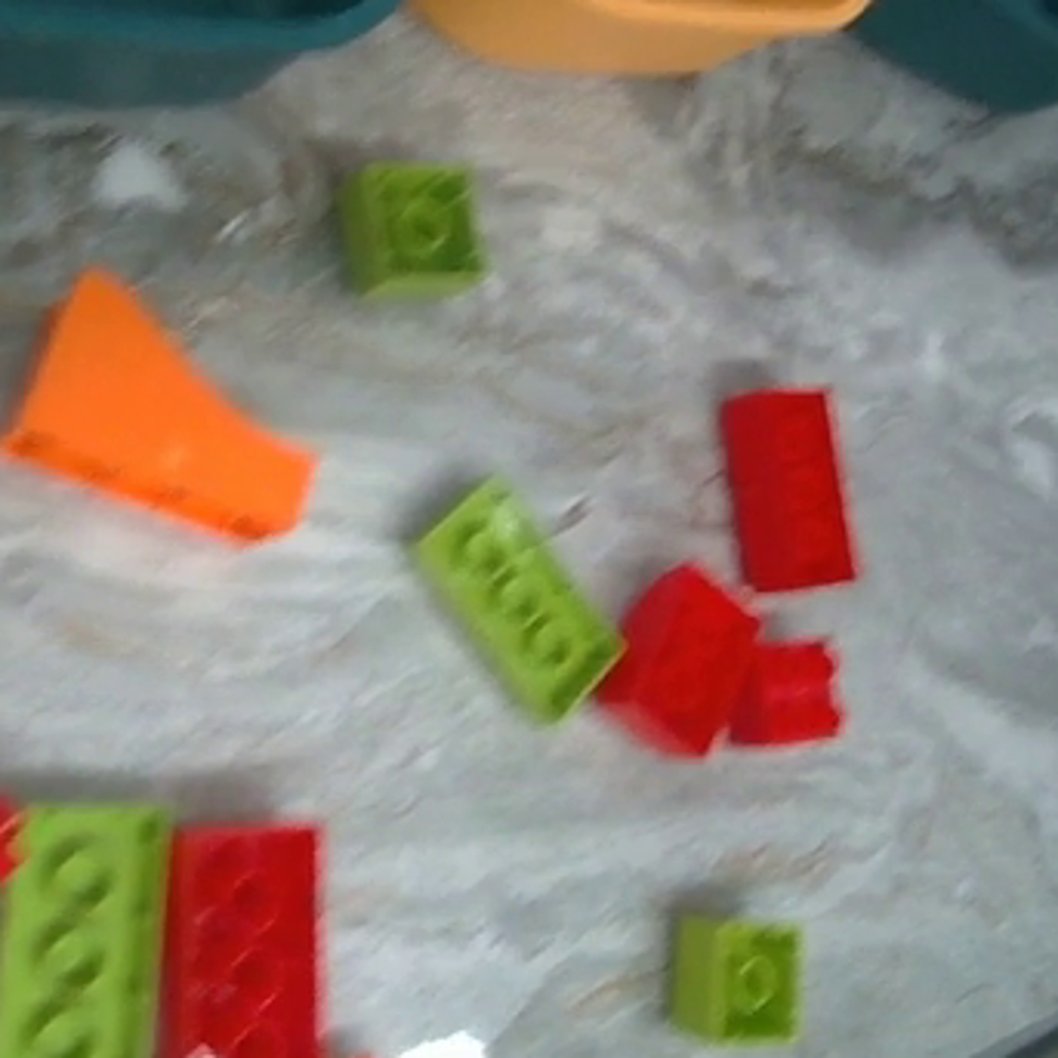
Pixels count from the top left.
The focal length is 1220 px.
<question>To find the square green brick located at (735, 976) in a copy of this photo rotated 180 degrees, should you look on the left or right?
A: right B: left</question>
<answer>B</answer>
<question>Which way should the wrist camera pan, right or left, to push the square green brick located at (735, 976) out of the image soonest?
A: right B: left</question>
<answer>B</answer>
